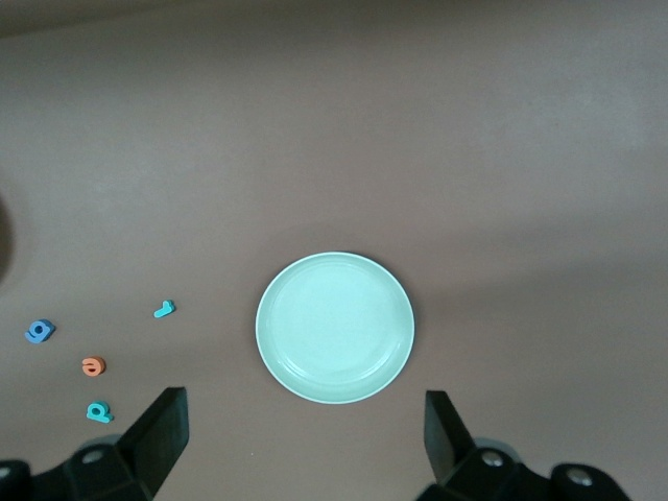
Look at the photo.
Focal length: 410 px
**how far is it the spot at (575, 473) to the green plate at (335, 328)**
17.2 inches

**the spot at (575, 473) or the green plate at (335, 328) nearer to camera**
The spot at (575, 473)

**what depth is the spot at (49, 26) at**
18.9 inches

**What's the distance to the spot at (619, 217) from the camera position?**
19.8 inches

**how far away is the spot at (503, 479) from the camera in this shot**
3.8 inches

